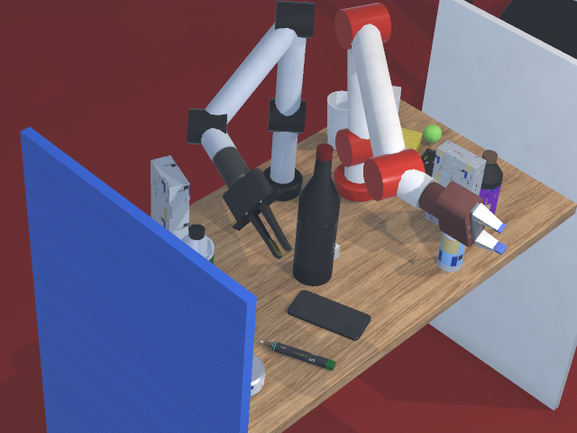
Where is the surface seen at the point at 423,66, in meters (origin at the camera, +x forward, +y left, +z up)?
(4.440, -0.461, 0.514)

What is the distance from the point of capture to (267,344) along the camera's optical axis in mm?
2324

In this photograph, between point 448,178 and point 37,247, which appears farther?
point 448,178

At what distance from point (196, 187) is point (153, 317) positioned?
1768 mm

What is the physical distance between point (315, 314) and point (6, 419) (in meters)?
1.104

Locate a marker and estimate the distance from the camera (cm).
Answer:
[300,354], 230.4 cm

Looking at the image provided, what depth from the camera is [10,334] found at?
11.059ft

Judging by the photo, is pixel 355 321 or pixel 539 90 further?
pixel 539 90

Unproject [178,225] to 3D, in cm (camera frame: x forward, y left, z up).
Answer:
(244.6, 20.7, -1.6)

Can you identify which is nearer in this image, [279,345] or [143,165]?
[279,345]

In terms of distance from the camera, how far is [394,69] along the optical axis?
173.69 inches

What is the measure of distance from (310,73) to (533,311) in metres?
1.477

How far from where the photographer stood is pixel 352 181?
2652mm

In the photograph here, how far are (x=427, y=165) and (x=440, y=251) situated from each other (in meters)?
0.286

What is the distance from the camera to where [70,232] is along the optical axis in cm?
220.2

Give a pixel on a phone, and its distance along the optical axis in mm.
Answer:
[329,315], 2395 mm

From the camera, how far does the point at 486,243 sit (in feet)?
7.319

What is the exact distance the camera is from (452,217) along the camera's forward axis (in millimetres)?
2183

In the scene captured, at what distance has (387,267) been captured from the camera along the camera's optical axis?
2516 mm
